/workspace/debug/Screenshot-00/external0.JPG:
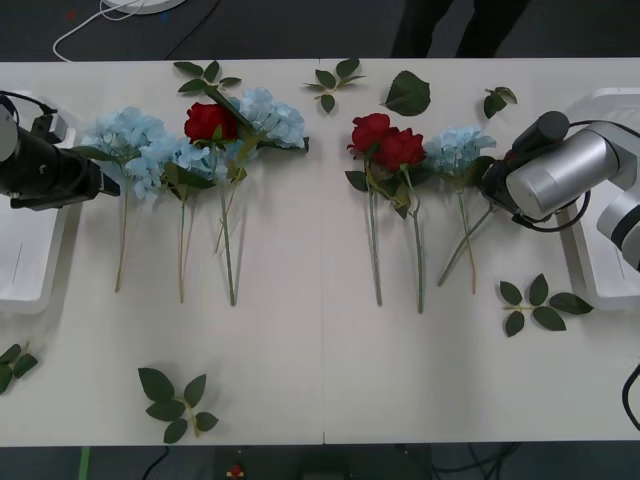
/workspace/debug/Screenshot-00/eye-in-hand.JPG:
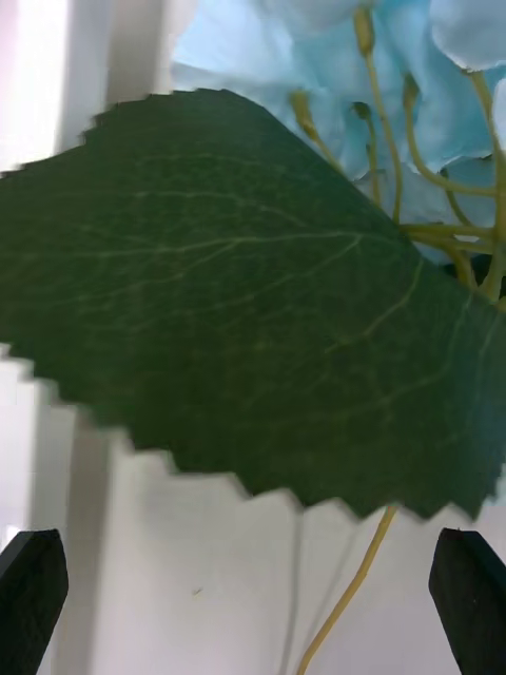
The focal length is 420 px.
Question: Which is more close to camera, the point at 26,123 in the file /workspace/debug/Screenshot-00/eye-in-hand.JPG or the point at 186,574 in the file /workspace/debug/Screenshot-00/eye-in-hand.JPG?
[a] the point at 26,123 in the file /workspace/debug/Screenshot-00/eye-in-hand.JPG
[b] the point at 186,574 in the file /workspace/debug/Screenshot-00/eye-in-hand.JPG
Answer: a

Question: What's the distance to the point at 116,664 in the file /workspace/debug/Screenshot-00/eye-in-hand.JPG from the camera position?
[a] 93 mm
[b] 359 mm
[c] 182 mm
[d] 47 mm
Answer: c

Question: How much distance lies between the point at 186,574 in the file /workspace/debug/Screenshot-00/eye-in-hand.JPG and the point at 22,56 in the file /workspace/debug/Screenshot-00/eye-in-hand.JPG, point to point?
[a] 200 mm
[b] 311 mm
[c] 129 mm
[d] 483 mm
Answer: a

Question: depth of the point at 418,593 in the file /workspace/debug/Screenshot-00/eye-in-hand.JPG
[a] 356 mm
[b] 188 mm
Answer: b

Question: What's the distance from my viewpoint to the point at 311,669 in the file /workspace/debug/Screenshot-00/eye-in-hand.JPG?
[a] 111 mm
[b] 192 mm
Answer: b

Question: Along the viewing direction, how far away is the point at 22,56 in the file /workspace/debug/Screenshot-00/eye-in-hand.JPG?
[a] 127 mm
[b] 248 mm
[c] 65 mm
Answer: a

